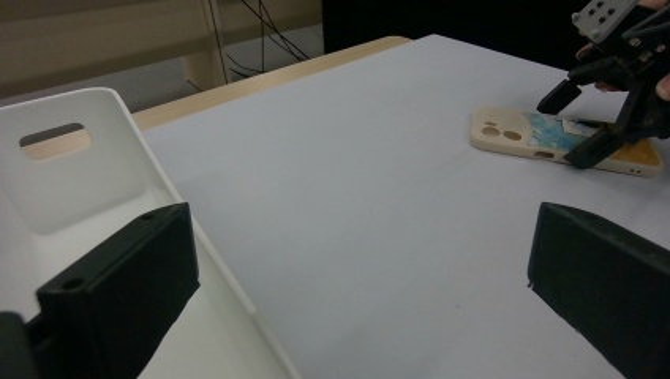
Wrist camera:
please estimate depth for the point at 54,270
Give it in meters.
I'd estimate 0.239 m.
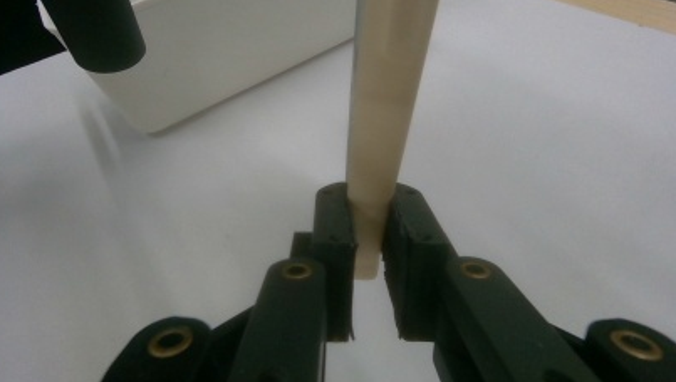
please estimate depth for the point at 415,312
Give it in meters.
I'd estimate 0.079 m.
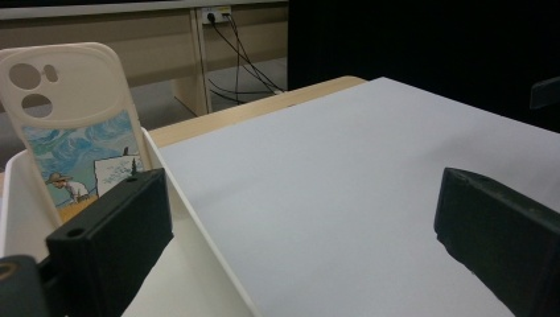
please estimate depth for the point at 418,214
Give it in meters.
I'd estimate 0.310 m.
